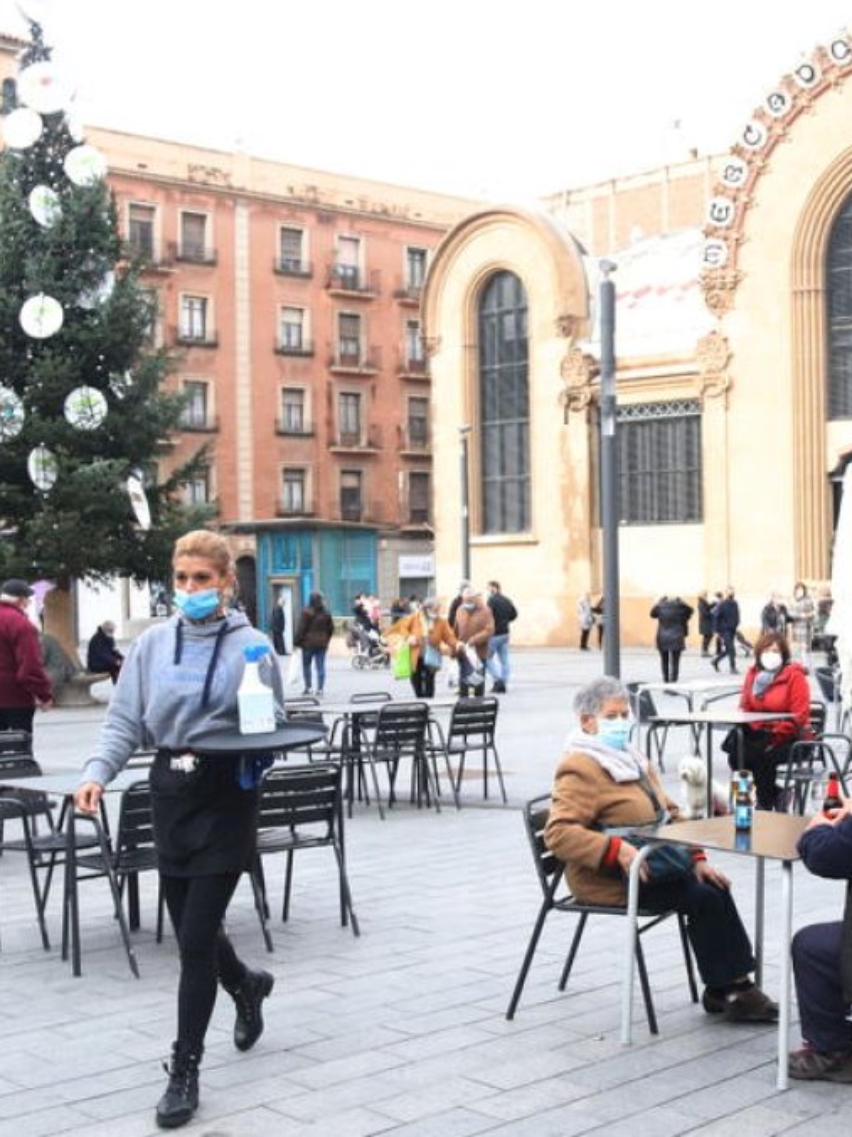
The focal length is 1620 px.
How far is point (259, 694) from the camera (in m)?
5.63
